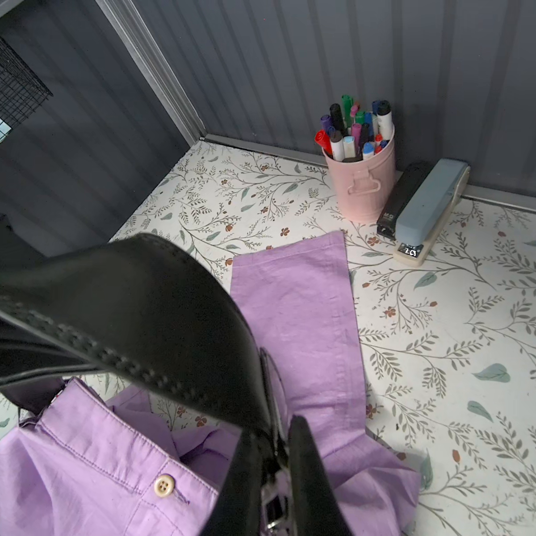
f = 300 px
After going 2 in forward, am I still short of the lilac cloth seen at (79, 464)? Reply YES or NO.
YES.
Where does the lilac cloth seen at (79, 464) sit, left or right, with respect to the gripper?
My answer: left.
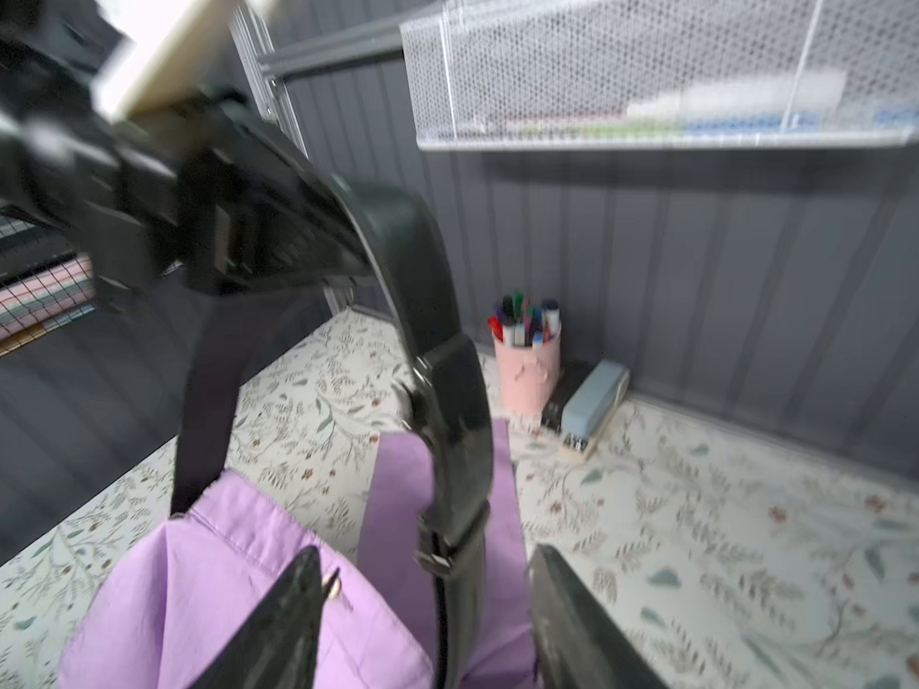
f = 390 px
After going 9 in forward, am I still short of the lilac cloth seen at (501, 665)? Reply YES or NO.
NO.
Where does the lilac cloth seen at (501, 665) sit, left or right, with respect to the gripper?
My answer: right.
